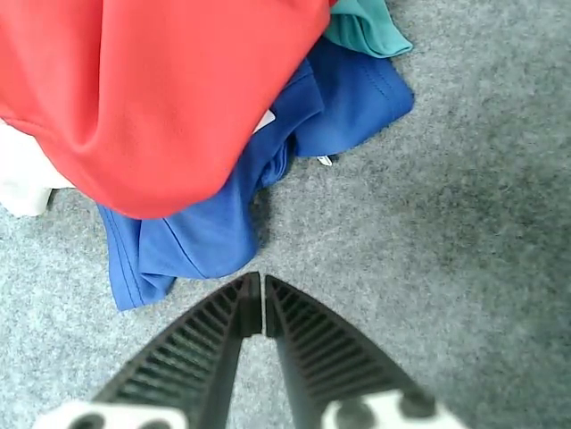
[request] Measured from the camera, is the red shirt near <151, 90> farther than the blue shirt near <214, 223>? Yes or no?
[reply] No.
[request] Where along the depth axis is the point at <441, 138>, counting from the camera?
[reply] Roughly 23.5 cm.
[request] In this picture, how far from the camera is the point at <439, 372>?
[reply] Roughly 22.6 cm.
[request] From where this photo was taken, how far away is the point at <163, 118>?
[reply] Roughly 13.4 cm.
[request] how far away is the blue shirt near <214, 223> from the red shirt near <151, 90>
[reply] Roughly 10.7 cm.
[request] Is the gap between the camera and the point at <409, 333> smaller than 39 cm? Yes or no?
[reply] Yes.
